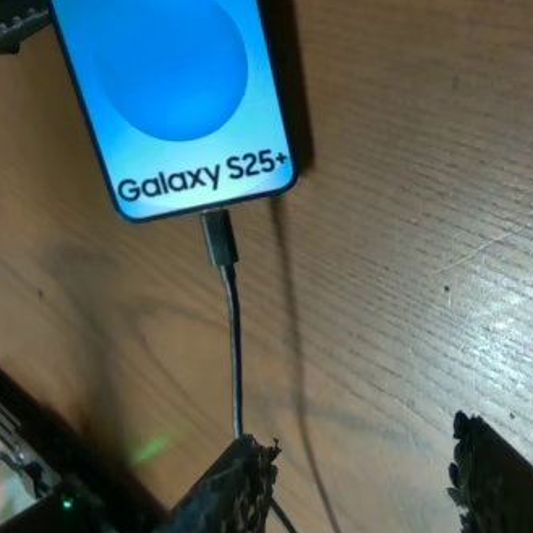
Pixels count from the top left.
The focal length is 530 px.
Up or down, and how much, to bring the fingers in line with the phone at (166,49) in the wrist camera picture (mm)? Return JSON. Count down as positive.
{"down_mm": -69}
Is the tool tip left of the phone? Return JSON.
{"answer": false}
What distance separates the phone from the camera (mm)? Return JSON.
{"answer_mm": 187}
